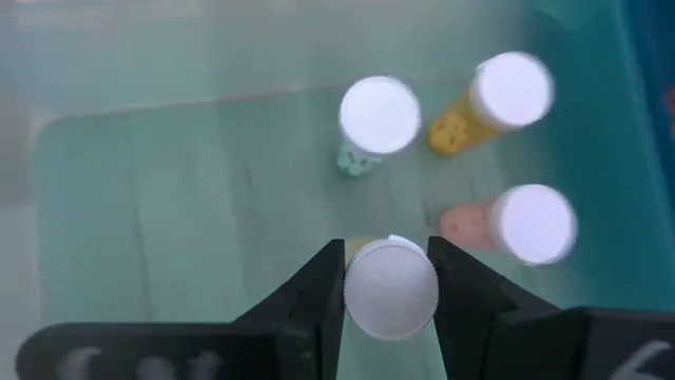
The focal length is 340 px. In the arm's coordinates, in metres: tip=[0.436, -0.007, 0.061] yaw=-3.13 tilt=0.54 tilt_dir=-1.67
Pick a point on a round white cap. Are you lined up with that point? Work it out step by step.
Round white cap: pixel (390, 279)
Going straight down, the gripper lands at: (371, 249)
Error right in the picture ≈ 0.000 m
Error up in the picture ≈ -0.007 m
Picture right, in the arm's axes = (cos(yaw), sin(yaw)) = (cos(-3.13), sin(-3.13)) = (-1.000, -0.012)
Picture up, in the arm's axes = (-sin(yaw), cos(yaw)) = (0.012, -1.000)
Move = error right × picture right + error up × picture up = 0.000 × (-1.000, -0.012) + (-0.007) × (0.012, -1.000) = (0.000, 0.007) m
Target = tip + move = (0.436, -0.007) + (0.000, 0.007) = (0.436, 0.000) m
Distance to move = √(0.000² + 0.007²) = 0.007 m
Lined up (within 0.02 m)? 0.007 < 0.02, so yes
